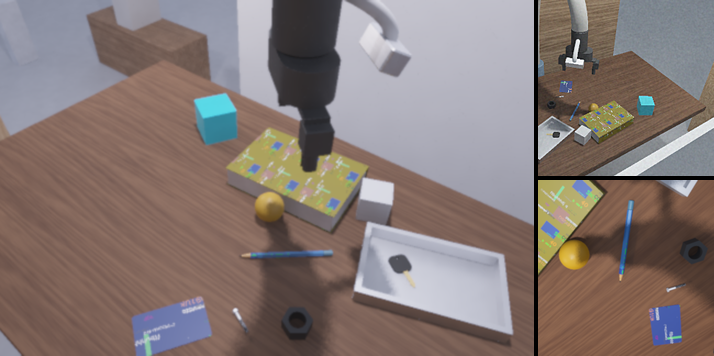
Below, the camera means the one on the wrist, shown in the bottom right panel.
Prompt: Check whether the ball at x=574, y=254 lies at a greater depth than the bolt at x=675, y=287. True or false?
Response: False

Prompt: What distance is the card at x=666, y=325 from the camera at?
Response: 13.6 inches

Prompt: Depth reading at the book at x=540, y=223?
Response: 9.3 inches

Prompt: What's the camera's distance to the surface at x=606, y=194?
Response: 10.2 inches

Prompt: How far is the pencil at x=626, y=238 from the book at x=540, y=223?
Response: 4.7 inches

Prompt: quick check: the nut at x=697, y=255 or the surface at x=542, y=202 closer to cam?
Response: The surface at x=542, y=202

